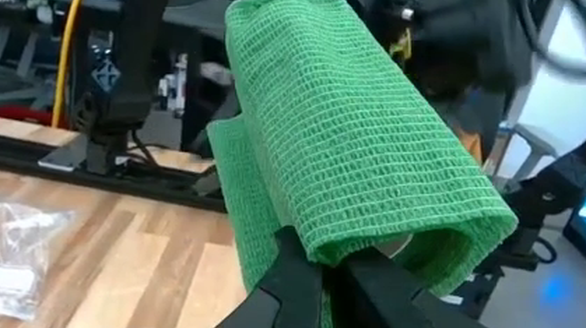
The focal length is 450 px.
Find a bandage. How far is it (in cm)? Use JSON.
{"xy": [354, 140], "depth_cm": 10.3}
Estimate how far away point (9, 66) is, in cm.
275.7
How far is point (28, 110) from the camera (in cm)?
277.4
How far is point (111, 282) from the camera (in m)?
0.477
